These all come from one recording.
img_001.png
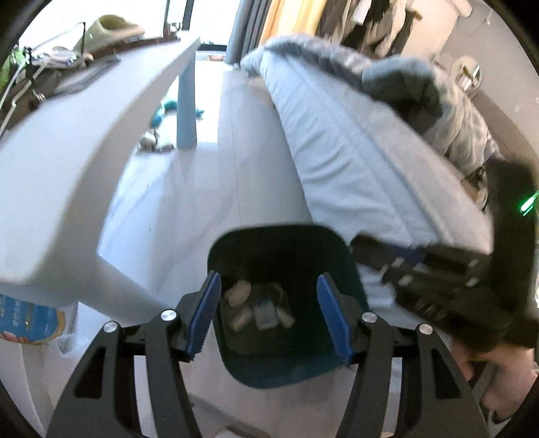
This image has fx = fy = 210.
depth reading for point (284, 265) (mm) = 445
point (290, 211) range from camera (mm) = 693
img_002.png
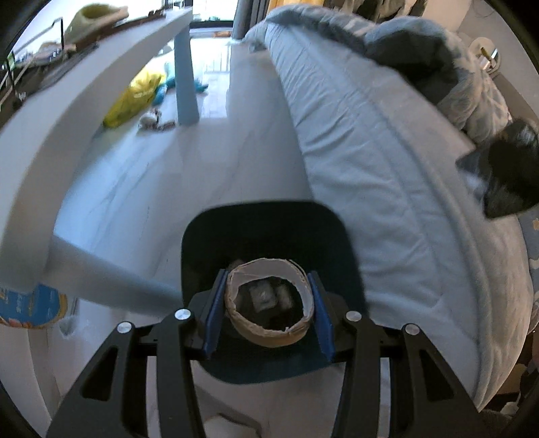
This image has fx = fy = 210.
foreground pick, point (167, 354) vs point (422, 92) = point (167, 354)
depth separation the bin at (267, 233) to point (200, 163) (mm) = 277
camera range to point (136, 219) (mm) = 512
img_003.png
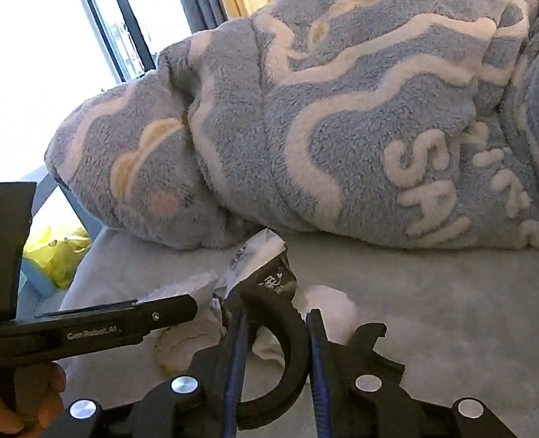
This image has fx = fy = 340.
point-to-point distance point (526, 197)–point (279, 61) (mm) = 223
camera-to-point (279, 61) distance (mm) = 263
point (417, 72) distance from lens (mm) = 210
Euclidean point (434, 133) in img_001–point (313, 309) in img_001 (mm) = 460
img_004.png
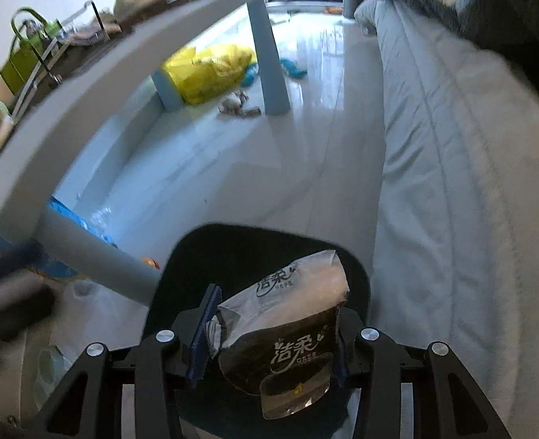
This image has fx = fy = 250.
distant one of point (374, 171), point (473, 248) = point (374, 171)
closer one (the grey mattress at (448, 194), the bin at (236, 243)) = grey mattress
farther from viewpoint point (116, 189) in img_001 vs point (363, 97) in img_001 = point (363, 97) in img_001
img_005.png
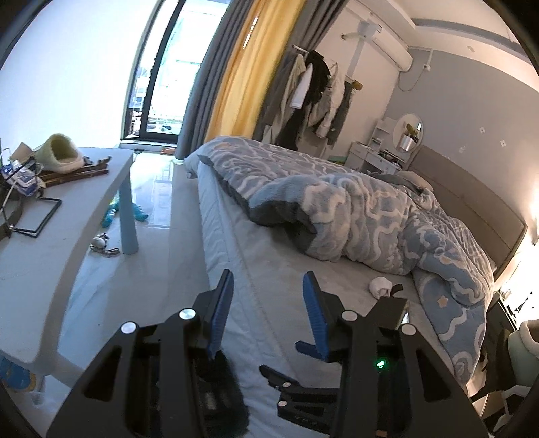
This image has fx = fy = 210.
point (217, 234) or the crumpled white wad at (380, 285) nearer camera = crumpled white wad at (380, 285)
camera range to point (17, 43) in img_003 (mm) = 1139
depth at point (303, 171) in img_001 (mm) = 494
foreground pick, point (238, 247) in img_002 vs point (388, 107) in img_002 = point (388, 107) in img_002
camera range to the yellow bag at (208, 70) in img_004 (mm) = 790
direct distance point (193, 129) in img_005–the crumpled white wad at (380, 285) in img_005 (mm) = 1824
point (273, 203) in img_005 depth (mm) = 404
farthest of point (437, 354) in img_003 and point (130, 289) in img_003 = point (130, 289) in img_003
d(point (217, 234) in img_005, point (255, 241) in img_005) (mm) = 174
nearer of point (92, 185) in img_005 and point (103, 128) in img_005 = point (92, 185) in img_005
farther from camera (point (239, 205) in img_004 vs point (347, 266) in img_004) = point (239, 205) in img_004
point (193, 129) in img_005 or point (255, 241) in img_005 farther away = point (193, 129) in img_005
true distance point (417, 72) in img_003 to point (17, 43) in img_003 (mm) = 1785
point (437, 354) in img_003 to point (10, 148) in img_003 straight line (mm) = 1576
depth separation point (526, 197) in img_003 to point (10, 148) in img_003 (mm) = 913
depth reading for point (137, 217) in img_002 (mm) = 514
